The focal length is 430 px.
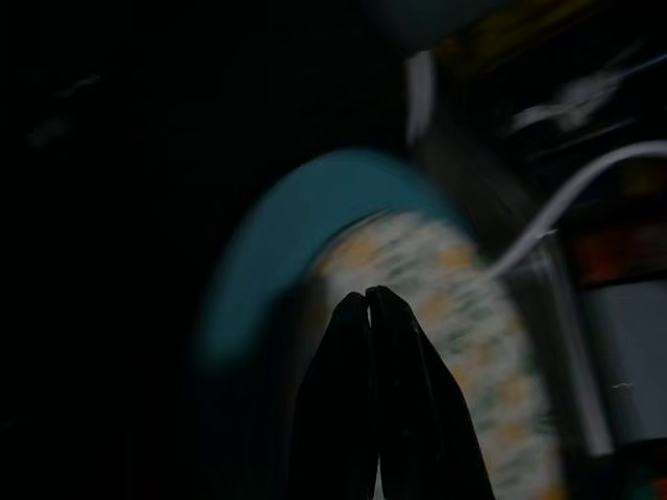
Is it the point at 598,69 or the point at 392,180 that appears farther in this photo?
the point at 598,69

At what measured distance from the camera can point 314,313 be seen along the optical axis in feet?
0.443

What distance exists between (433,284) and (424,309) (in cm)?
1.3

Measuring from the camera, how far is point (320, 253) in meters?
0.148

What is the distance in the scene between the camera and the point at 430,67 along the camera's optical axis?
37.7 cm

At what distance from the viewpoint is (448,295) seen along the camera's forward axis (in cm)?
19.7

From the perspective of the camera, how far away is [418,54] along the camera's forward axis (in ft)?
1.181

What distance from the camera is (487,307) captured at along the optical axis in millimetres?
216

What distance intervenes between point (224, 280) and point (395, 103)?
0.235m

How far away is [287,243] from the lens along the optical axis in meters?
0.136

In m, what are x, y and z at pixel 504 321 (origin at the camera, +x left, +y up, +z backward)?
(-0.089, -0.039, -0.225)

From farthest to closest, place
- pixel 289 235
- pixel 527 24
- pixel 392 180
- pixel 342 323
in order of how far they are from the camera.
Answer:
pixel 527 24
pixel 392 180
pixel 289 235
pixel 342 323

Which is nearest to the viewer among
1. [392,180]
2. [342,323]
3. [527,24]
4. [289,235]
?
[342,323]

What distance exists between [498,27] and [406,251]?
32.2 centimetres

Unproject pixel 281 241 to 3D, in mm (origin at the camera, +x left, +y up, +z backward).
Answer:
(17, 2, -134)

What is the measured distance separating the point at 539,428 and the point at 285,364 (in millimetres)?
166

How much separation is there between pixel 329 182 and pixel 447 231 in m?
0.071

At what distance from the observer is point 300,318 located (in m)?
0.131

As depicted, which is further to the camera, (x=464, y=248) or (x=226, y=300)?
(x=464, y=248)

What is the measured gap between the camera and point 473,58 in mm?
424

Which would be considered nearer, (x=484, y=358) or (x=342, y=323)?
(x=342, y=323)

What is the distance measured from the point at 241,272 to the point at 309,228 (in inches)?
1.38

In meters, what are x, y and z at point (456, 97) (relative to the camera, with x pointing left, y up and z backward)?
(-0.124, 0.157, -0.443)
